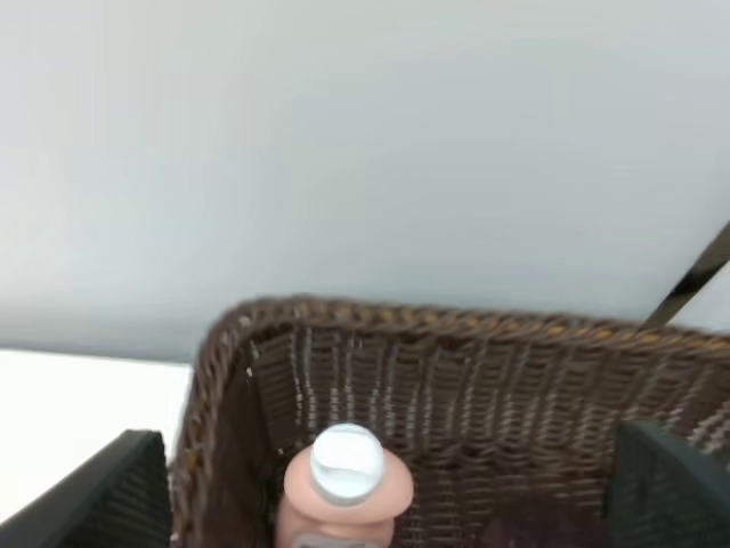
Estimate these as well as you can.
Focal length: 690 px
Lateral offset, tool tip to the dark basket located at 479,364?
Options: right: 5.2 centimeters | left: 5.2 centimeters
right: 5.2 centimeters

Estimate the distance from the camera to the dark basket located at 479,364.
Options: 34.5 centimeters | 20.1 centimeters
34.5 centimeters

